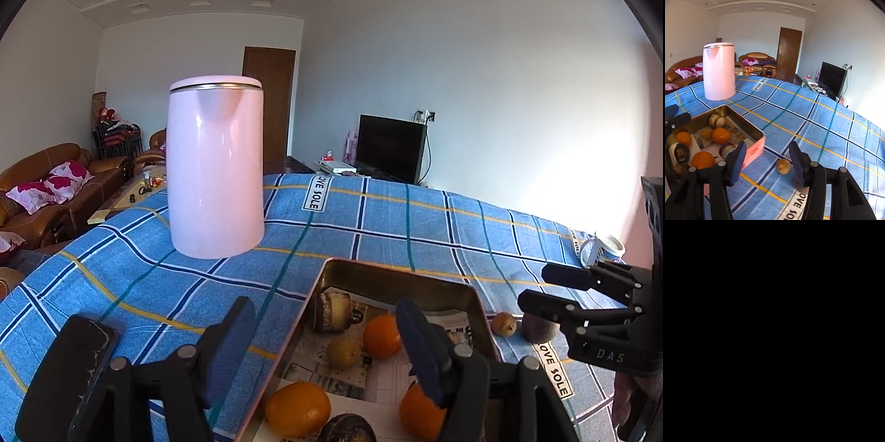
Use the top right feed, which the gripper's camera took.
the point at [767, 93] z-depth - 0.40 meters
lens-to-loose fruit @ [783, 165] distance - 0.16 meters
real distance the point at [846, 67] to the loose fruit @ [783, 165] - 1.76 meters
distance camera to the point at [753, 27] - 3.10 meters
